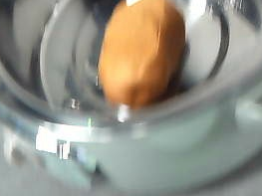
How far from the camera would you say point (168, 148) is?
0.278 m

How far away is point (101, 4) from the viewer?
0.425 m

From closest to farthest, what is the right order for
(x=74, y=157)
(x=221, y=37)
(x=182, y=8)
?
(x=74, y=157) < (x=221, y=37) < (x=182, y=8)

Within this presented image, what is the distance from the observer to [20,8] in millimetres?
381

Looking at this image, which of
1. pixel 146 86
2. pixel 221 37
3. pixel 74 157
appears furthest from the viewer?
pixel 221 37

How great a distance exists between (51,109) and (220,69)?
14.8 cm

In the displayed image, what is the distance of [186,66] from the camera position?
0.381 meters

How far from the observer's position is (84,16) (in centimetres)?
42.3

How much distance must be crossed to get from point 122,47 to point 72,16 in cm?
11.8

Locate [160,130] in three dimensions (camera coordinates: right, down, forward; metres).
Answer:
(0.017, 0.019, 0.258)

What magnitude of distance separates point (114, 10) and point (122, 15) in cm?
9.3

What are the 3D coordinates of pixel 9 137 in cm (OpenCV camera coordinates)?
(-8.6, 2.8, 31.1)

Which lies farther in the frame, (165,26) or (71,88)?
(71,88)

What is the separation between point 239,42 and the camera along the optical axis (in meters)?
0.371

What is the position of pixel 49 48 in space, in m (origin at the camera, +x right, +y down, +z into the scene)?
(-0.074, -0.046, 0.408)

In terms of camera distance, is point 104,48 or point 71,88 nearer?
point 104,48

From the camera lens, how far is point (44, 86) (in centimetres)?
39.0

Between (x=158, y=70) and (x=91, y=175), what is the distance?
0.088 metres

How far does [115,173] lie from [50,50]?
154mm

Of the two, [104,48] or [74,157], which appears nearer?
[74,157]

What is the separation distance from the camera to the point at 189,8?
0.407 metres

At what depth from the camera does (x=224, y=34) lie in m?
0.381

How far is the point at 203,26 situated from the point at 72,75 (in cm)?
12.1
